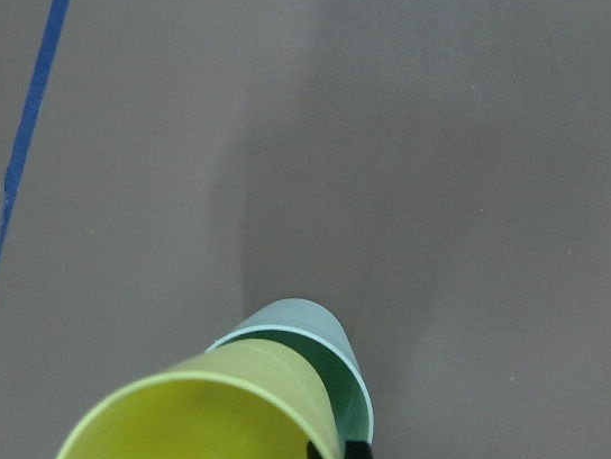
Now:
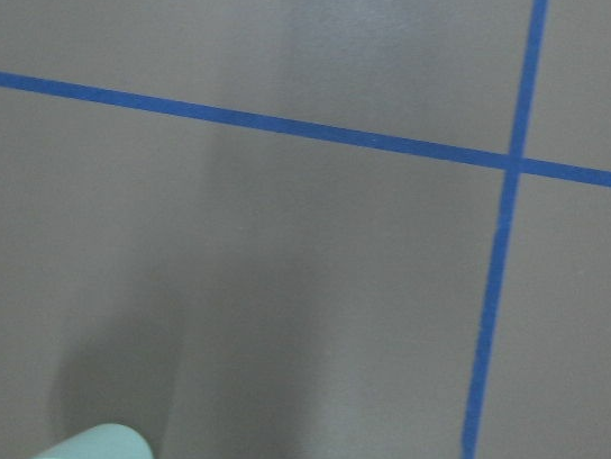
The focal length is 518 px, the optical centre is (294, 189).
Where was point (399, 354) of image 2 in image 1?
out of view
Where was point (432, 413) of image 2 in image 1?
out of view
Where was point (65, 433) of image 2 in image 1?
[240, 303]
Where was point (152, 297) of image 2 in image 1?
[355, 160]
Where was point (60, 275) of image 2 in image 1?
[246, 121]
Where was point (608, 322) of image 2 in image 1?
out of view
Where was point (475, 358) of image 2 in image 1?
out of view
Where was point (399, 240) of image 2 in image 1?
out of view
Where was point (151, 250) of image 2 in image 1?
[359, 103]
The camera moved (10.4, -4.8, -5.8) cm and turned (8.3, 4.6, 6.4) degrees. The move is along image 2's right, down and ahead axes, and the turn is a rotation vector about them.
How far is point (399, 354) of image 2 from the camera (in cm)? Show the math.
Same point in image 1: out of view, so can't triangulate
Depth by eye ≈ 33.4 cm
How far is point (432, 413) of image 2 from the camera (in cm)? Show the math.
Same point in image 1: out of view, so can't triangulate
Depth by eye ≈ 33.0 cm
